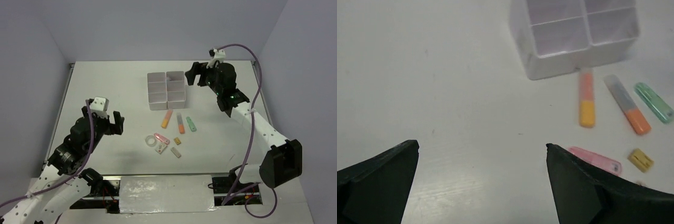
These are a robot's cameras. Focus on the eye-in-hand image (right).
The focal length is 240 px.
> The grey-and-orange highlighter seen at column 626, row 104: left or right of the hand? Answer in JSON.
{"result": "right"}
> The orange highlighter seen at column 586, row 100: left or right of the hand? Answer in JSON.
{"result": "right"}
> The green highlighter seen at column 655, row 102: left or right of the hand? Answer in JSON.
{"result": "right"}
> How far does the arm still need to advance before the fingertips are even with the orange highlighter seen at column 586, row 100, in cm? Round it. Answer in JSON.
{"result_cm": 21}
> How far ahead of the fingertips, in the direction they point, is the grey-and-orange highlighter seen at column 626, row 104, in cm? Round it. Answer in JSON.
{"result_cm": 20}
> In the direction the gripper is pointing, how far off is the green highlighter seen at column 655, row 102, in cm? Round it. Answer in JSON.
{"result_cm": 21}
